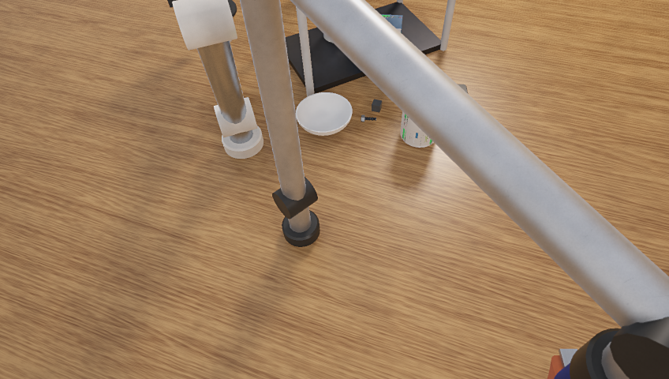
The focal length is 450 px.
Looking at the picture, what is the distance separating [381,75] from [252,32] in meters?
0.23

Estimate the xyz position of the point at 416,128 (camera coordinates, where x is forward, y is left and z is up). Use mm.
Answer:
(1012, -186, 138)

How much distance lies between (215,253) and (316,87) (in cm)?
51.9

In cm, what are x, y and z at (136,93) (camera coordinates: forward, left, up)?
(122.8, 54.4, 26.3)

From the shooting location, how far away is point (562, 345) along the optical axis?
2.575 ft

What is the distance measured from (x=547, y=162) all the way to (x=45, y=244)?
3.675 ft

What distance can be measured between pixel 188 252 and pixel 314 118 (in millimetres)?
449

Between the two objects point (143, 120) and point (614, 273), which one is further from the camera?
point (143, 120)

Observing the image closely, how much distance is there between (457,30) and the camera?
133.3 cm

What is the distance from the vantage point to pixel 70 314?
859mm

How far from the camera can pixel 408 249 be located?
0.91m

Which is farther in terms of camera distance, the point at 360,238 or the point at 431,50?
the point at 431,50

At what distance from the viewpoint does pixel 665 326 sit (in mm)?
273

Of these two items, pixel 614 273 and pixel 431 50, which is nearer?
pixel 614 273

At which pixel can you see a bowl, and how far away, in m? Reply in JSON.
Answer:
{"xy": [323, 113], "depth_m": 1.145}

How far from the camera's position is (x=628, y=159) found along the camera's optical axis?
3.344 feet

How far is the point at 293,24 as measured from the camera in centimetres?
138.8

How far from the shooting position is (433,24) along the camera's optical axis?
4.450 feet
